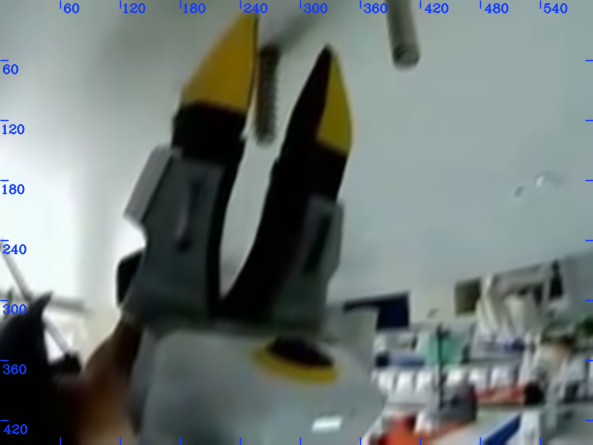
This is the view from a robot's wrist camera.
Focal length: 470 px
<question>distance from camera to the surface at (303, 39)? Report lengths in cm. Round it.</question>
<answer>26 cm</answer>
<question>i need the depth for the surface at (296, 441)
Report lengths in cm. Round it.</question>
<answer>13 cm</answer>
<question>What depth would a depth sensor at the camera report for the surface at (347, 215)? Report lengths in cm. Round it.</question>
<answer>63 cm</answer>
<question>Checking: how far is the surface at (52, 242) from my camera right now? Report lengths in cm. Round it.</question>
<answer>83 cm</answer>
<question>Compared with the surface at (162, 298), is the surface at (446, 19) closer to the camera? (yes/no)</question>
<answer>No</answer>
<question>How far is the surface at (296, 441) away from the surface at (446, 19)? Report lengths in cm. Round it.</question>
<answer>23 cm</answer>
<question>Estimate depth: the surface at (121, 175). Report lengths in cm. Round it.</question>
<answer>49 cm</answer>
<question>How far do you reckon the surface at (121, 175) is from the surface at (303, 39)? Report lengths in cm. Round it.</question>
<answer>30 cm</answer>
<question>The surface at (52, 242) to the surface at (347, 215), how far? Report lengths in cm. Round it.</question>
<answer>58 cm</answer>
